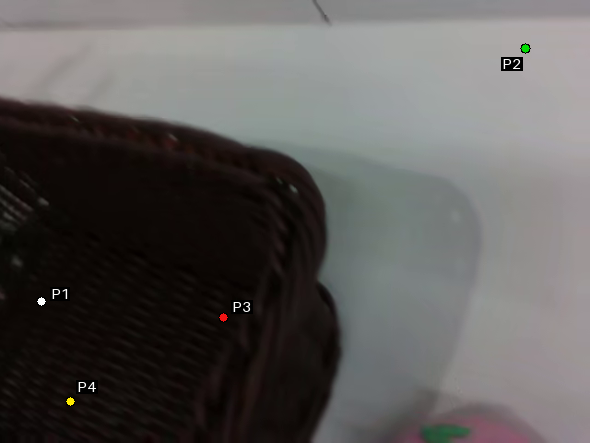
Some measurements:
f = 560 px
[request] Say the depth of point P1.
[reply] 39 cm.
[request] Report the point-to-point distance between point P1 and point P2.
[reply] 34 cm.
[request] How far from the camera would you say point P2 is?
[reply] 30 cm.
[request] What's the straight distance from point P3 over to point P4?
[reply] 11 cm.
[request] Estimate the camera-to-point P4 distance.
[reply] 34 cm.
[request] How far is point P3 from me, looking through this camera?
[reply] 32 cm.
